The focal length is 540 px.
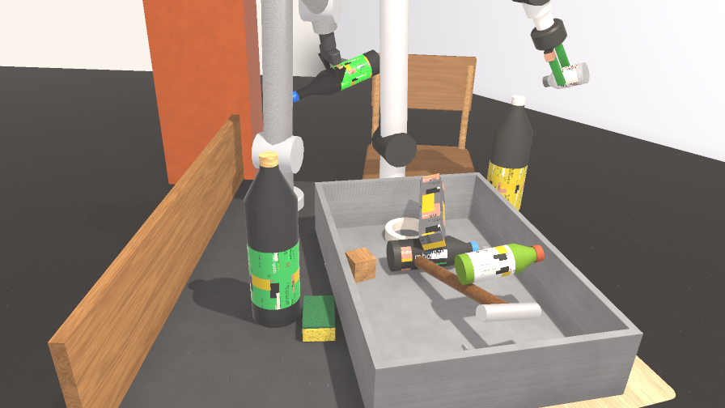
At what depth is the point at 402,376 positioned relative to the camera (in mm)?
724

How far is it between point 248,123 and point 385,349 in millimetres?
2159

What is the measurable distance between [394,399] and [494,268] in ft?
1.00

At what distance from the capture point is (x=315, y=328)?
0.92 m

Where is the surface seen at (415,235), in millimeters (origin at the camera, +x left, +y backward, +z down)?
(-124, -1264, 73)

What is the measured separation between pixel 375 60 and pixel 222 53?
129.9 cm

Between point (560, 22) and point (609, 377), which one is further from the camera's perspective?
point (560, 22)

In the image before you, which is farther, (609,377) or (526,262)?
(526,262)

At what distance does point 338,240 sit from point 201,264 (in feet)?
1.07

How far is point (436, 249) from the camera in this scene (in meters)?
1.10

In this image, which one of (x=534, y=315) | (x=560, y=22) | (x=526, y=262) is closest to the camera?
(x=534, y=315)

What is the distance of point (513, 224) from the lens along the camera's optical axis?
1129 millimetres

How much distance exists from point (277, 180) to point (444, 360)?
37.4cm

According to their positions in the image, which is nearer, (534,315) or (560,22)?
(534,315)

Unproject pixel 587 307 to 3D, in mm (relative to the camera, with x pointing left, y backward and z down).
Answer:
(-371, -896, 171)

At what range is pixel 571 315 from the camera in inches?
37.07

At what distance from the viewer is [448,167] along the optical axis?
2162mm

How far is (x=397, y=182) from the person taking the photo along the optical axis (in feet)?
4.14

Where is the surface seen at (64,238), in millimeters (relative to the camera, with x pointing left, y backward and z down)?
(1365, -2481, 157)

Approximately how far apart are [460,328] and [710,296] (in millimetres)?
1769

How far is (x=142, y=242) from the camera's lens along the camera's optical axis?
85.4 centimetres

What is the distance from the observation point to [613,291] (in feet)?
7.32

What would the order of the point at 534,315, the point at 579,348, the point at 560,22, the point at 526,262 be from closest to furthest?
the point at 579,348 → the point at 534,315 → the point at 526,262 → the point at 560,22
